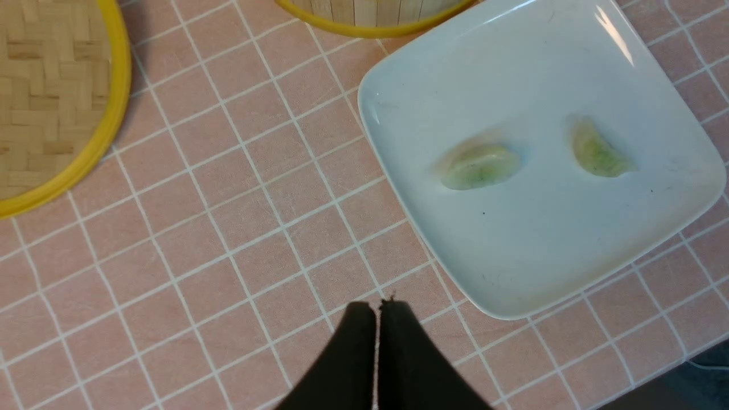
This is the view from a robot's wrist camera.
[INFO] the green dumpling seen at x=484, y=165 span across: 1.3 inches
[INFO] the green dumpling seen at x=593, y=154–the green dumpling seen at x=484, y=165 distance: 3.5 inches
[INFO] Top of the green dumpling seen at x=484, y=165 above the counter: 1.2 inches
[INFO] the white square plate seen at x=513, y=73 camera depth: 17.1 inches
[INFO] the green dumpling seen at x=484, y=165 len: 2.4 inches
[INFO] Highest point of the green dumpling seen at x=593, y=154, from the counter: 1.1 inches
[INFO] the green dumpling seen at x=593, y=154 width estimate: 1.1 inches
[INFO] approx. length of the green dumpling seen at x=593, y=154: 2.0 inches
